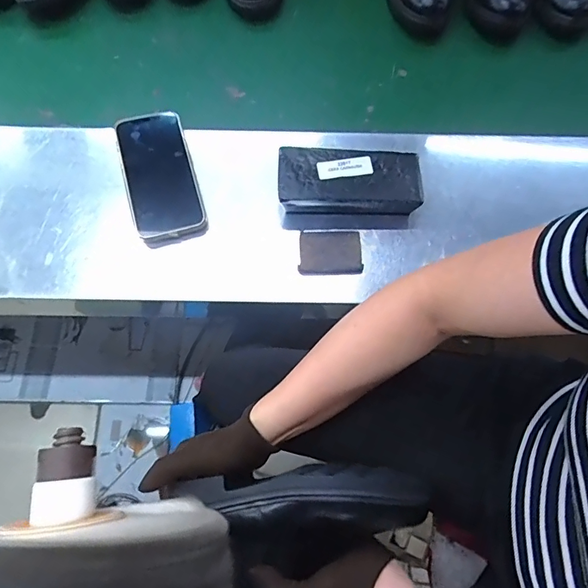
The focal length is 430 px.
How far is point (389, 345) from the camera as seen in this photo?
15.82 inches

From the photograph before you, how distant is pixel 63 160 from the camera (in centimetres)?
52.7

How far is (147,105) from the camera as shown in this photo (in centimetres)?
59.4

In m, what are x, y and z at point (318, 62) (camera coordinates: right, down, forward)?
(0.034, -0.314, 0.587)

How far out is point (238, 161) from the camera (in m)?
0.555

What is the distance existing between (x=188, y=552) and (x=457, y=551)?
368 mm

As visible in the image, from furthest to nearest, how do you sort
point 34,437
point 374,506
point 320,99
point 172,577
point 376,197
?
point 34,437 > point 320,99 > point 376,197 > point 374,506 > point 172,577

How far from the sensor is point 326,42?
1.924 ft

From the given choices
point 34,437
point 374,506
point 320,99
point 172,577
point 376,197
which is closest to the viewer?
point 172,577

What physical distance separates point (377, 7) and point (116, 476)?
1.188 m

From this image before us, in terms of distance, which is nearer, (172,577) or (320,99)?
(172,577)

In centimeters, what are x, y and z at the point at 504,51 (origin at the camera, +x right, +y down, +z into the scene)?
(34.0, -39.0, 69.8)

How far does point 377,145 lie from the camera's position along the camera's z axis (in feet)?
1.791

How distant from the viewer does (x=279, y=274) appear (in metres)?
0.502

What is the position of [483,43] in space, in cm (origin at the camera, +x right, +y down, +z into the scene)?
(29.8, -39.4, 68.0)

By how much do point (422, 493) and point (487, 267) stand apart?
0.672 ft

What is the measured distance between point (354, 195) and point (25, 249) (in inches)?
14.96

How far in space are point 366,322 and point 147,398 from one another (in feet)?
3.016

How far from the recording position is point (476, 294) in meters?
0.338

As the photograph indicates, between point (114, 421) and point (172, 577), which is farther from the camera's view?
point (114, 421)

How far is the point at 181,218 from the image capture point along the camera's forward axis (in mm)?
499

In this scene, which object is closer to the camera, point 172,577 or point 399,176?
point 172,577

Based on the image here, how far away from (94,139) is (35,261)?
16.3 centimetres
